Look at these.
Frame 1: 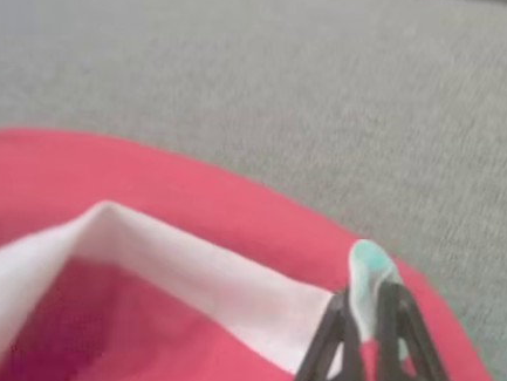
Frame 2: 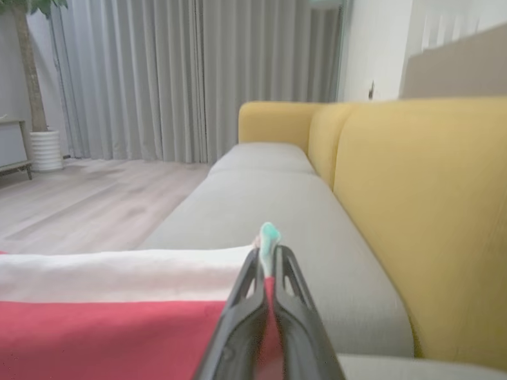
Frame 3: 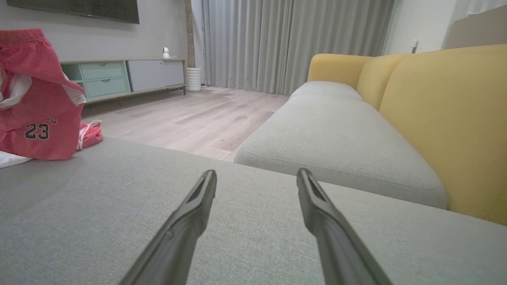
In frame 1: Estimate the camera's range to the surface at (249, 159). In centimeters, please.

~20.4 cm

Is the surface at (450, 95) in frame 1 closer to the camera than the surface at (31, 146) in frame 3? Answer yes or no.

yes

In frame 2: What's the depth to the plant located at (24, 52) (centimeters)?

~292.3 cm

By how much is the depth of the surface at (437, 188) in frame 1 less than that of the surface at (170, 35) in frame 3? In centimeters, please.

291.8 cm

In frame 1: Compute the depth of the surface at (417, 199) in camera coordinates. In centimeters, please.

~17.3 cm

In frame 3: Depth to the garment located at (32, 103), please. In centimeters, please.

~32.6 cm

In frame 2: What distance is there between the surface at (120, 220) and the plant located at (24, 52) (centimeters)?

~211.8 cm

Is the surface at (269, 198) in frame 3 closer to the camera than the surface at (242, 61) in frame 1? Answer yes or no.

no

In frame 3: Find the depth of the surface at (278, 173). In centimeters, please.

~41.5 cm

